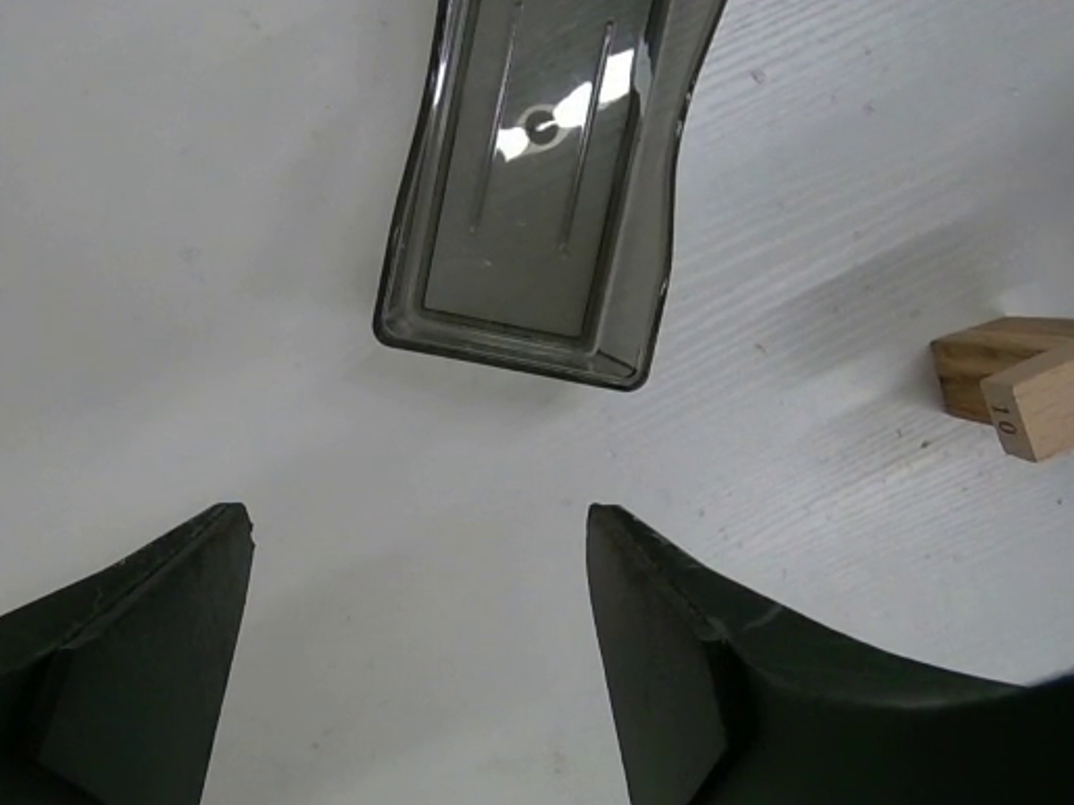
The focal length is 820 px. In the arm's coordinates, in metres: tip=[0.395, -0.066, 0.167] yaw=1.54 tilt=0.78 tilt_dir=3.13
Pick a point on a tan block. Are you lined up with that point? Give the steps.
Tan block: pixel (1054, 397)
Spot straight below the gripper: (433, 430)
Offset right in the picture ≈ 0.174 m
Offset up in the picture ≈ 0.017 m
Picture right, in the arm's axes = (cos(yaw), sin(yaw)) = (cos(1.54), sin(1.54)) = (0.031, 1.000)
Picture up, in the arm's axes = (-sin(yaw), cos(yaw)) = (-1.000, 0.031)
Move = offset right · picture right + offset up · picture up = 0.174 · (0.031, 1.000) + 0.017 · (-1.000, 0.031) = (-0.012, 0.175) m
Goal = tip + move = (0.395, -0.066) + (-0.012, 0.175) = (0.383, 0.109) m
Length of the move = √((-0.012)² + 0.175²) = 0.175 m
Lined up (within 0.02 m)? 0.175 ≥ 0.02, so no
